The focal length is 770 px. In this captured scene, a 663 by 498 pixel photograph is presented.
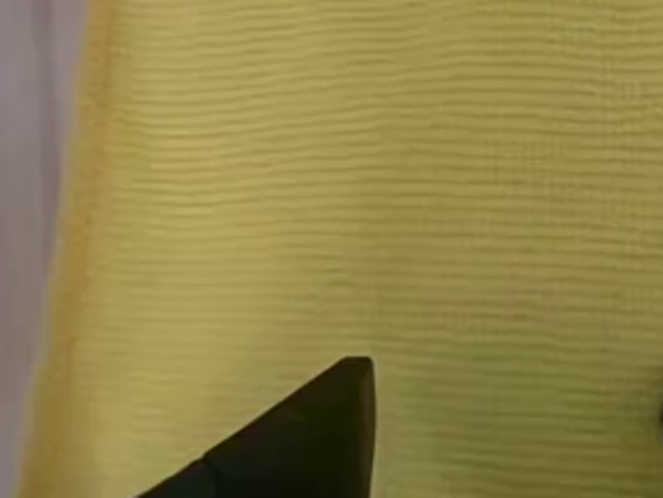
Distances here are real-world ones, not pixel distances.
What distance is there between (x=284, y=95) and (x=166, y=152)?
2.5 centimetres

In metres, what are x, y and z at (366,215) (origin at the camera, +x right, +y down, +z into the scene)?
(0.006, -0.005, 0.128)

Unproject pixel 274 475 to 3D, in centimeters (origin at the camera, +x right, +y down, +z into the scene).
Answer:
(-0.5, 2.0, 6.9)

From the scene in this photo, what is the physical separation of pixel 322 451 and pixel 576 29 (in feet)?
0.250

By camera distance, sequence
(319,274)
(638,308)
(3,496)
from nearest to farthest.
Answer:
(638,308)
(319,274)
(3,496)

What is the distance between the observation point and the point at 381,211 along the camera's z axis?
0.415 feet

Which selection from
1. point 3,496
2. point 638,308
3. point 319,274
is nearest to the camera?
point 638,308

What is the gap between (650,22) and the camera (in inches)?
4.29

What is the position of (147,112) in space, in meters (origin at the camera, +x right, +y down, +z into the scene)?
(-0.033, -0.025, 0.148)

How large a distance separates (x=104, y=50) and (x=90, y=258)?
0.039m

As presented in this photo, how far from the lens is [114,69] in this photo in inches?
6.01

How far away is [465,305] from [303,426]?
4.7 cm

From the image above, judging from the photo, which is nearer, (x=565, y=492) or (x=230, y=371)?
(x=565, y=492)

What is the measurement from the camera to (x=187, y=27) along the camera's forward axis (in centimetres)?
14.7

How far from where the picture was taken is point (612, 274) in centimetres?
10.9

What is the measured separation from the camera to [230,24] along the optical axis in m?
0.143

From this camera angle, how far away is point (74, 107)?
157 millimetres

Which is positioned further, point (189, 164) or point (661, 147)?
point (189, 164)

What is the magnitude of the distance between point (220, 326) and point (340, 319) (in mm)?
23

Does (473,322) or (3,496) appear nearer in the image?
(473,322)

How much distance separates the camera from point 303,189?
0.438ft

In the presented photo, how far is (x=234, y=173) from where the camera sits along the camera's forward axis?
0.140m
